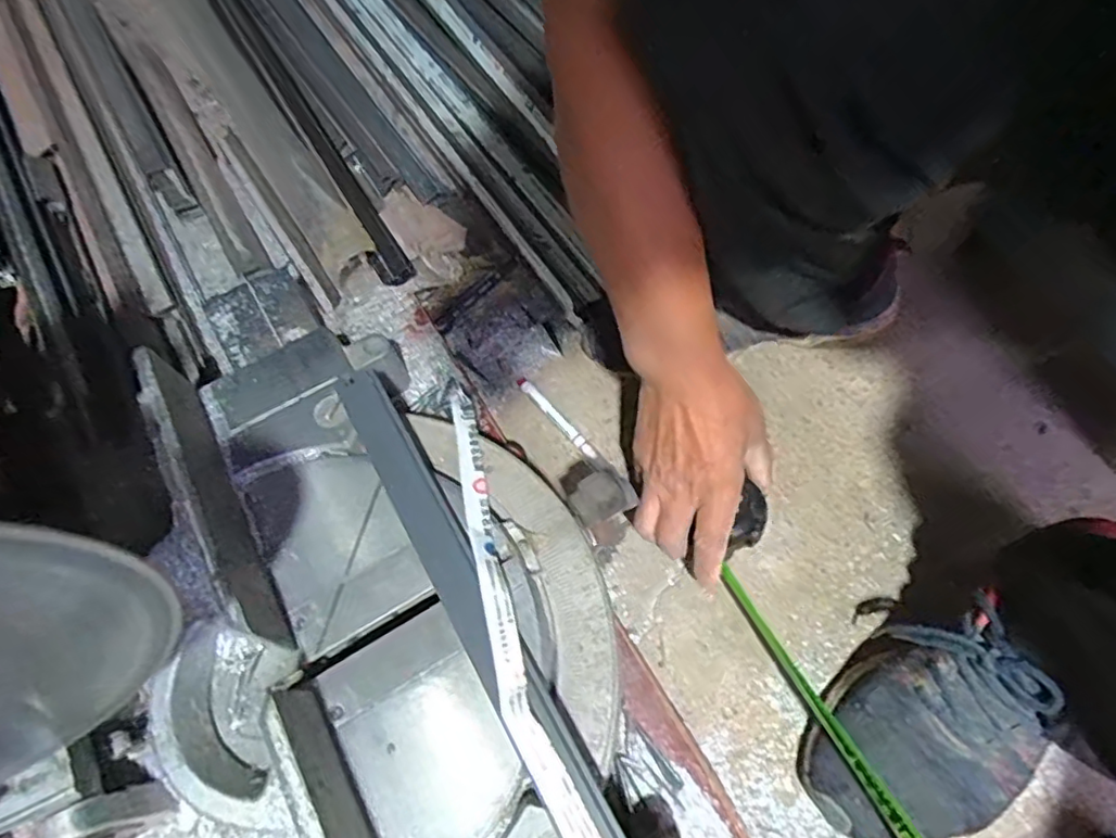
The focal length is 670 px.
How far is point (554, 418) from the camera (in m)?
0.603
